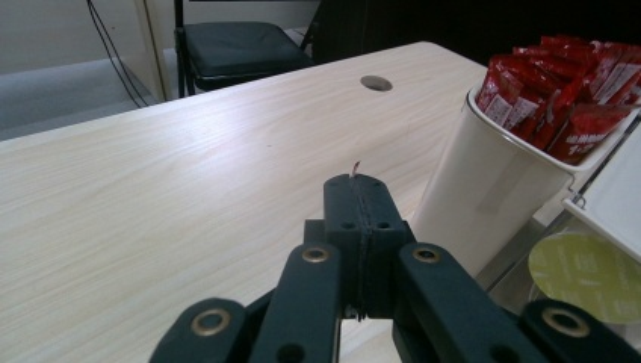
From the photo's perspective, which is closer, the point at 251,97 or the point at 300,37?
the point at 251,97

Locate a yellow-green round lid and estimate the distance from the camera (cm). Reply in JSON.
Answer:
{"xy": [584, 273], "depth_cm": 16.5}

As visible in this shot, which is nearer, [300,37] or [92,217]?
[92,217]

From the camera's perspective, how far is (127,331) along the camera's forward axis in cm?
20.2

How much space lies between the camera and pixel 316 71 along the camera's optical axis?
497 mm

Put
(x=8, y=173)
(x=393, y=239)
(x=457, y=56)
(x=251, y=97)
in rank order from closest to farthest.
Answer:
(x=393, y=239) → (x=8, y=173) → (x=251, y=97) → (x=457, y=56)

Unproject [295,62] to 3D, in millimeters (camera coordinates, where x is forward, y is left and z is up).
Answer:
(1074, 83, 390)

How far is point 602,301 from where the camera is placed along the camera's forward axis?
0.165 m

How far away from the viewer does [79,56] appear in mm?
1201

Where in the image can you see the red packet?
(356, 165)

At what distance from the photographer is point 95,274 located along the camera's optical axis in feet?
0.738

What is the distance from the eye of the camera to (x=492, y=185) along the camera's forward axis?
0.603ft

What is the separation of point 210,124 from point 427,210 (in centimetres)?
25.2

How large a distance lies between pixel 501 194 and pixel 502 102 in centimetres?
5.0

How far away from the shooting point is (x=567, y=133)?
0.174 meters

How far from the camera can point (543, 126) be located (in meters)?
0.182

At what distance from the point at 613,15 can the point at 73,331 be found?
127.9 cm

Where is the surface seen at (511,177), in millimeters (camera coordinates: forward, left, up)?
(173, -101, 2)

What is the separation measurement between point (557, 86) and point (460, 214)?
91 millimetres
